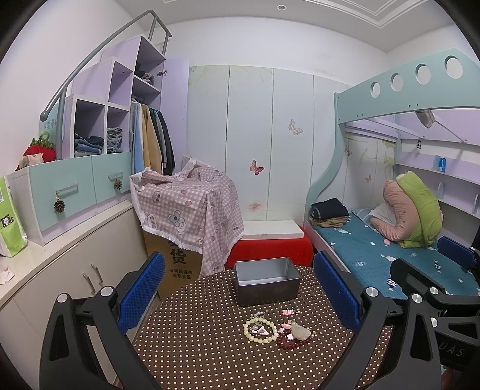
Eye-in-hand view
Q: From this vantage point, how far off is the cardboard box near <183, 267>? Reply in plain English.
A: I'd say 1.053 m.
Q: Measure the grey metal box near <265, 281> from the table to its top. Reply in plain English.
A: It stands 0.069 m high.
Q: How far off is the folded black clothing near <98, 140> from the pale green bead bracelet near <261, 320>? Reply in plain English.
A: Best guess: 1.018 m.
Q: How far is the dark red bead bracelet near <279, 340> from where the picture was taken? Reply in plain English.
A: Around 0.274 m.
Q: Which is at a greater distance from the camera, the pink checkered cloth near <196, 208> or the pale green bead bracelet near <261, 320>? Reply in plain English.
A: The pink checkered cloth, I'd say.
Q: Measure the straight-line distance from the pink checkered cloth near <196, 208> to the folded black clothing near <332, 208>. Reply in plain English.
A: 1.177 m or so.
